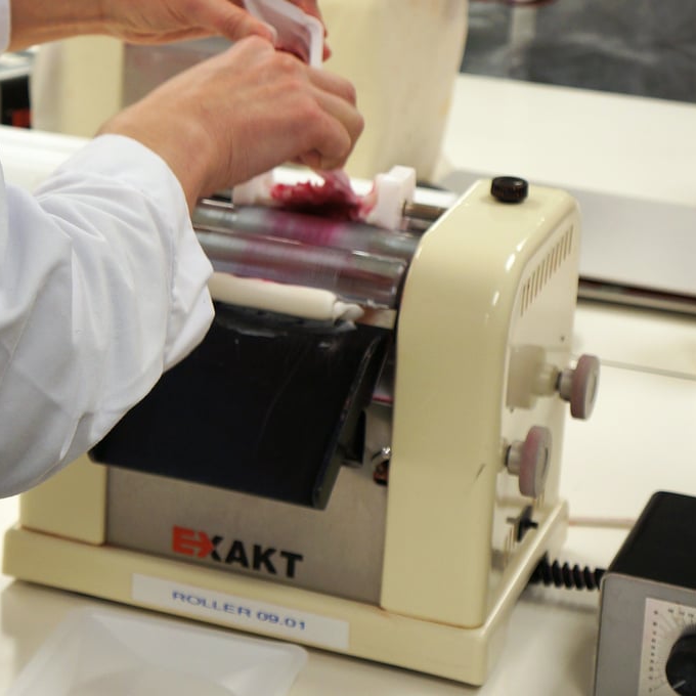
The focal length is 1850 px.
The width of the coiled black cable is 1.4 centimeters.
